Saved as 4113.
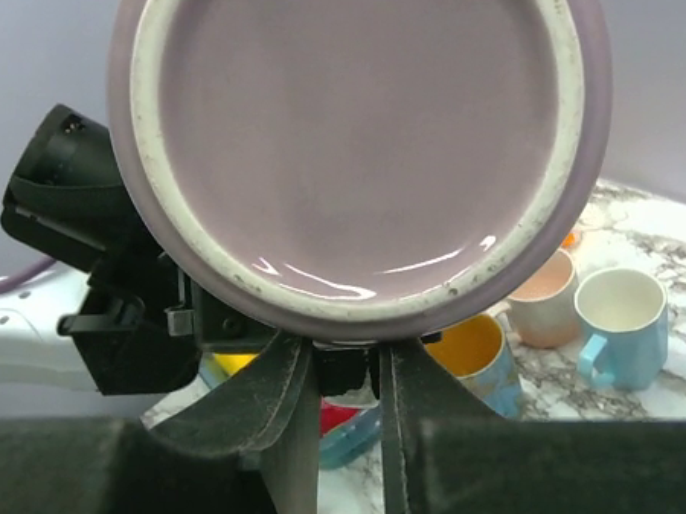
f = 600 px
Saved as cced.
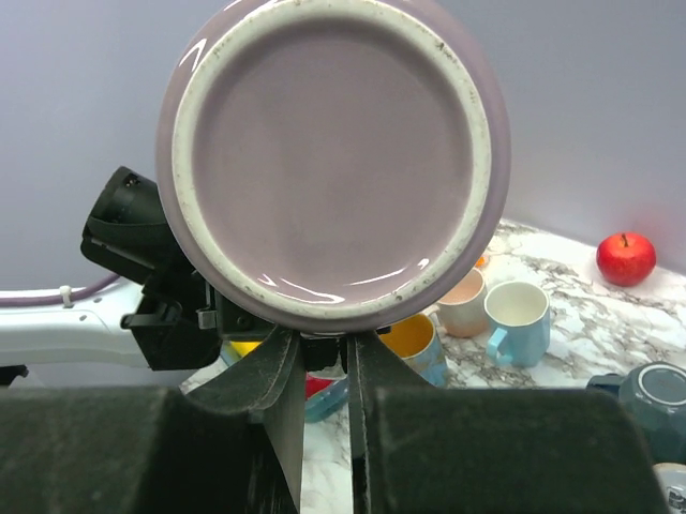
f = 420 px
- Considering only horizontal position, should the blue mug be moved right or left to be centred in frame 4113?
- Left.
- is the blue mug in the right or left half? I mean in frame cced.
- Right.
